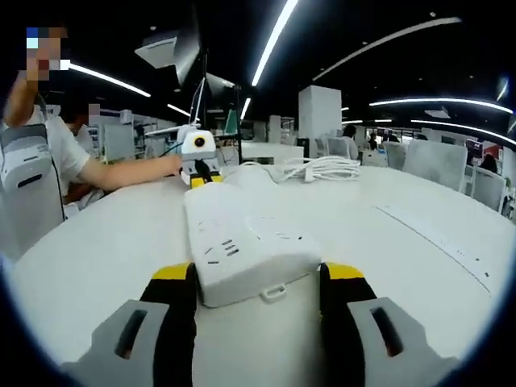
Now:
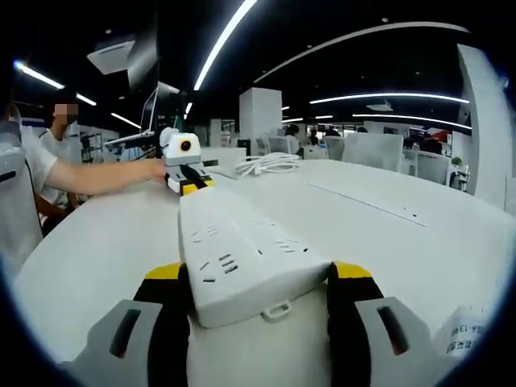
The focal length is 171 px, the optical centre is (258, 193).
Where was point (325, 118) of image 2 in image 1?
[384, 121]
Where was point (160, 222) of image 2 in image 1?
[158, 231]
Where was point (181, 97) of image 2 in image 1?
[236, 91]
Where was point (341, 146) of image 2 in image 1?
[401, 153]
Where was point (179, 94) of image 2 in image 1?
[233, 89]
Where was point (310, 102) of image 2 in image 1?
[370, 104]
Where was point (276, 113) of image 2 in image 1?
[336, 113]
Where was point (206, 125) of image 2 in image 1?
[266, 121]
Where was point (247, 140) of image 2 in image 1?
[306, 139]
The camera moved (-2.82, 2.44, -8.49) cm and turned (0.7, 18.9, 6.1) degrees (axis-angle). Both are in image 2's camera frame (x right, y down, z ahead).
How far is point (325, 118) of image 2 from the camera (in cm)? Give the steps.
Match in image 1: (384, 121)
Lens distortion: too large to triangulate
Depth by eye ≈ 515.6 cm
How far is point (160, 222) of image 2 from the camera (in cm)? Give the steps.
Match in image 1: (158, 231)
Lens distortion: too large to triangulate
Depth by eye ≈ 22.1 cm
